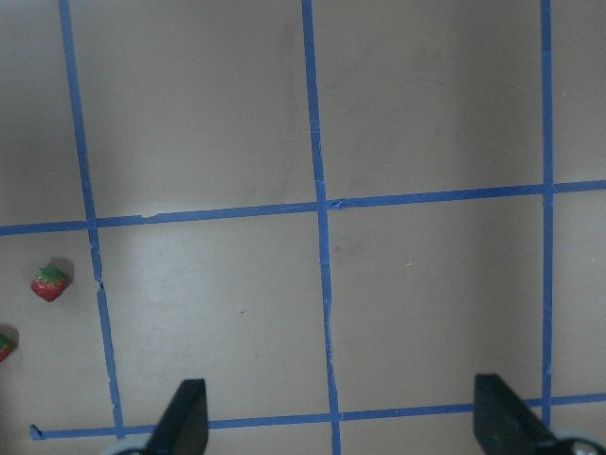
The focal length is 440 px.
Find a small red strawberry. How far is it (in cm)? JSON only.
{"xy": [49, 283], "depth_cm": 44.5}
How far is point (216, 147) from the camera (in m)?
0.455
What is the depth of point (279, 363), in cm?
48.3
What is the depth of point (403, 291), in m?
0.473
